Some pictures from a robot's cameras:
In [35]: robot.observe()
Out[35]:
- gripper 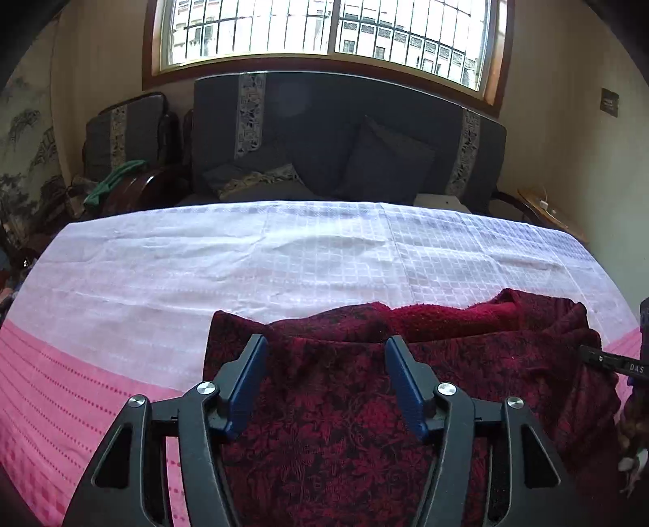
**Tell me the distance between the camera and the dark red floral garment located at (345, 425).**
13.0 cm

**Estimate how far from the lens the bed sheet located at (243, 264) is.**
24.1 cm

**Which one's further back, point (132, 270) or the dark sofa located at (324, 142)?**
The dark sofa located at (324, 142)

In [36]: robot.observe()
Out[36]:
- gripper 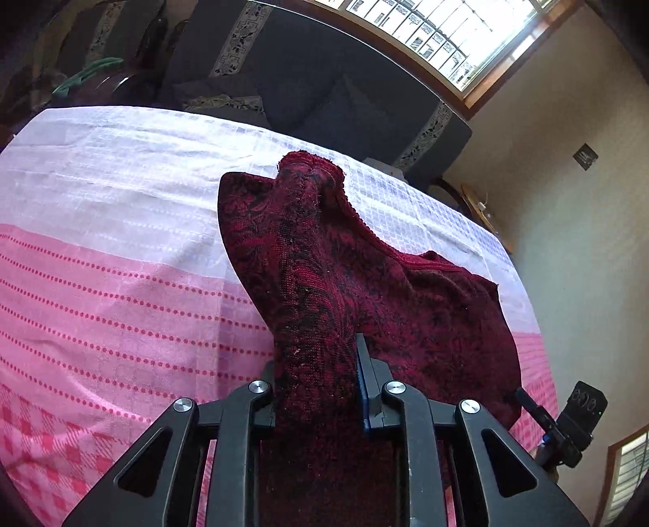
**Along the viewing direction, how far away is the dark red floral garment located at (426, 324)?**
18.8 cm

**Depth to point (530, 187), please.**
126.3 cm

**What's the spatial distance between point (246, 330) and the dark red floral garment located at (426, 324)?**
14.0 cm

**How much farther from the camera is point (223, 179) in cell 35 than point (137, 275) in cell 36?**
76.3 cm

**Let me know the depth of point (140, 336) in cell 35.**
16.4 cm

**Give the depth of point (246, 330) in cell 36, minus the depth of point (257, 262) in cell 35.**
-7.2 cm

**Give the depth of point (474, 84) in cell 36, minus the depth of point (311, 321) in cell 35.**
82.7 cm

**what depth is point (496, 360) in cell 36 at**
23.2 cm

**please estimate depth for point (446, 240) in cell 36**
44.3 cm

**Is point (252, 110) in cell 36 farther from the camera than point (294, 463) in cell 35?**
Yes

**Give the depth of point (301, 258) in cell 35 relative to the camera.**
25.6 cm

